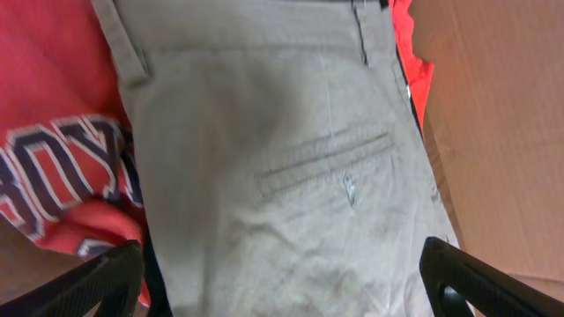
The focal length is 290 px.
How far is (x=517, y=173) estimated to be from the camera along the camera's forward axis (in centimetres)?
28.6

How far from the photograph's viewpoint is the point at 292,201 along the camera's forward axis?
0.162m

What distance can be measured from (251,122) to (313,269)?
9.2cm

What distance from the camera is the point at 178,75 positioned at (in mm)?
129

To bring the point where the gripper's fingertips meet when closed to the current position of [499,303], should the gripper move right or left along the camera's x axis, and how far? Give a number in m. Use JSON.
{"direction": "right", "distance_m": 0.047}

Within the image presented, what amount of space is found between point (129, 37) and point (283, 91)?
0.080 metres

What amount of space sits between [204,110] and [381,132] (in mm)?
144

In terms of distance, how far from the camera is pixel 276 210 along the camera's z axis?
154 mm

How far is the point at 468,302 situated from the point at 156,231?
0.107 metres

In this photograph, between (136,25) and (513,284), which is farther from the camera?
(136,25)

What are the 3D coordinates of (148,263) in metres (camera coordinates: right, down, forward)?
(-0.058, 0.047, 0.126)

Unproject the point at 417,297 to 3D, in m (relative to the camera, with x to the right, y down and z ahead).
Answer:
(0.112, 0.114, 0.231)

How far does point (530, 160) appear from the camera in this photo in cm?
27.5

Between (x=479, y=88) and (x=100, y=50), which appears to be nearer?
(x=100, y=50)

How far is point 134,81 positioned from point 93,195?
2.05 inches

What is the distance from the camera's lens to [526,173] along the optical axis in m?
0.280

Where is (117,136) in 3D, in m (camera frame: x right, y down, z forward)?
(-0.073, -0.009, 0.128)

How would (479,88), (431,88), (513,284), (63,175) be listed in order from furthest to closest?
(431,88), (479,88), (63,175), (513,284)

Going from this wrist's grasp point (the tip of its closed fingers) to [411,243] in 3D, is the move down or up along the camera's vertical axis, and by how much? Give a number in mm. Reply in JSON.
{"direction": "down", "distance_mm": 36}

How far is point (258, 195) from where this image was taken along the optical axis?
0.480 feet

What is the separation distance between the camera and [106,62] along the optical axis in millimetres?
130

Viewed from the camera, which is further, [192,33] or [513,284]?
[192,33]

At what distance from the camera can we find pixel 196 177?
125 mm

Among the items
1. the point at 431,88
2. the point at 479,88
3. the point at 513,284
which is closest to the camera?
the point at 513,284

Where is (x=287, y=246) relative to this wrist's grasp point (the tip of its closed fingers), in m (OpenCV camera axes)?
(0.005, 0.014, 0.062)

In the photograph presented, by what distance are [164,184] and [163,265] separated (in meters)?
0.033

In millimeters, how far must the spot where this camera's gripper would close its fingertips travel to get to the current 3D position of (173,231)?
49
